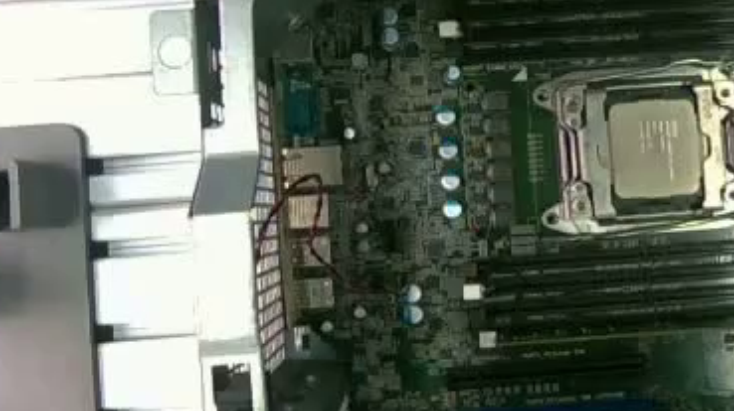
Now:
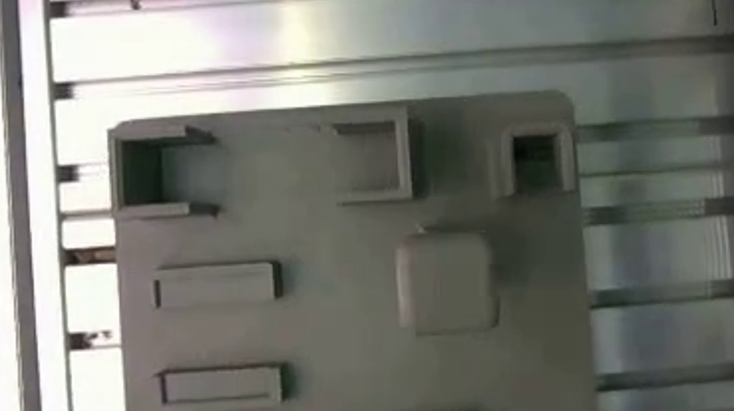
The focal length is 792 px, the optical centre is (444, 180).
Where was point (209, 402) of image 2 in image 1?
out of view
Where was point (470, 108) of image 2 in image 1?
out of view
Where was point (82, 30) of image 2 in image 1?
out of view
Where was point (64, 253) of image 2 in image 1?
out of view
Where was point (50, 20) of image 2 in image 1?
out of view
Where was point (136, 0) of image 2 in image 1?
out of view
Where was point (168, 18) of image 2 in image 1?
out of view
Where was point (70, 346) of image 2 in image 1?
out of view
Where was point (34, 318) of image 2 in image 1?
out of view
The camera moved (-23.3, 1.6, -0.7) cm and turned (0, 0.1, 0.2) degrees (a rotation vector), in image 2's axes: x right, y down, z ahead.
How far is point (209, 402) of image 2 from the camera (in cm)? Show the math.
In image 1: out of view, so can't triangulate
Estimated depth ≈ 35.1 cm
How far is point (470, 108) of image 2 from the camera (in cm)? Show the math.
In image 1: out of view, so can't triangulate
Estimated depth ≈ 37.2 cm
